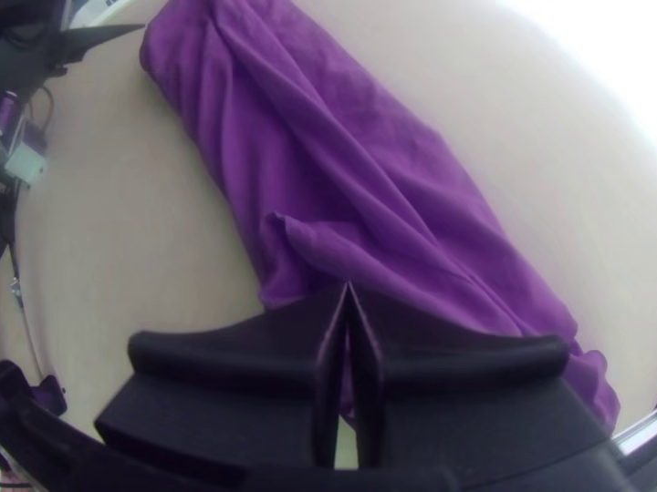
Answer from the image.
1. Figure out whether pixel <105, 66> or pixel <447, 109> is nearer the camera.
pixel <447, 109>
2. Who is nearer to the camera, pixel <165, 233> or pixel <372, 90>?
pixel <372, 90>
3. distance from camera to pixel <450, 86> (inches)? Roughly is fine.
roughly 10in
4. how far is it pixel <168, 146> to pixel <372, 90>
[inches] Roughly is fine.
roughly 8in
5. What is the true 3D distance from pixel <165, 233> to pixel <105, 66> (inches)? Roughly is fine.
roughly 14in
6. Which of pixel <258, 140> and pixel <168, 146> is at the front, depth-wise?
pixel <258, 140>
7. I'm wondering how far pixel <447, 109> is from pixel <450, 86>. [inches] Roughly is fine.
roughly 1in
